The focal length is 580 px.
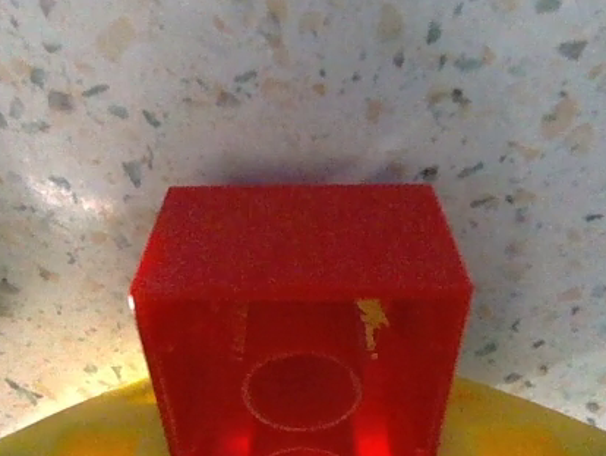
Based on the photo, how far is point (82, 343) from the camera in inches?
3.64

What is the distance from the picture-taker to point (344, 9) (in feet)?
0.207

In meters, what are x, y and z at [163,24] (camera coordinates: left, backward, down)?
(0.016, -0.065, -0.024)

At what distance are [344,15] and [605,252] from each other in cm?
4.9

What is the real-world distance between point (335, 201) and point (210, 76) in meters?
0.021

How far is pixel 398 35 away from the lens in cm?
6.5

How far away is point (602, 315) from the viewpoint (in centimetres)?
8.6

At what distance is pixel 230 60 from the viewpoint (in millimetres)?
67

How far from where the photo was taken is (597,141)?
71 millimetres

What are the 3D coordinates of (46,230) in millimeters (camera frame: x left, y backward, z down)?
(36, -81, 0)

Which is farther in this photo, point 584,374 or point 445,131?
point 584,374

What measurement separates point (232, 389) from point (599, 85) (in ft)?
0.182

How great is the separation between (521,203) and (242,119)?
0.038m

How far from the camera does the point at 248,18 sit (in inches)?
2.52

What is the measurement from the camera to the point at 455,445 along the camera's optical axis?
0.071 metres

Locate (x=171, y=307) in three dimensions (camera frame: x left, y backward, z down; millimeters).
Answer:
(13, -57, 8)

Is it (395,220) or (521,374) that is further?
(521,374)

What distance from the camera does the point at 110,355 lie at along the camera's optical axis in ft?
0.307

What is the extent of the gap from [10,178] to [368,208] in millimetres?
48

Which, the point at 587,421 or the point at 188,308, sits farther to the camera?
the point at 587,421

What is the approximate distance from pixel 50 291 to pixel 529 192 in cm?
7.0
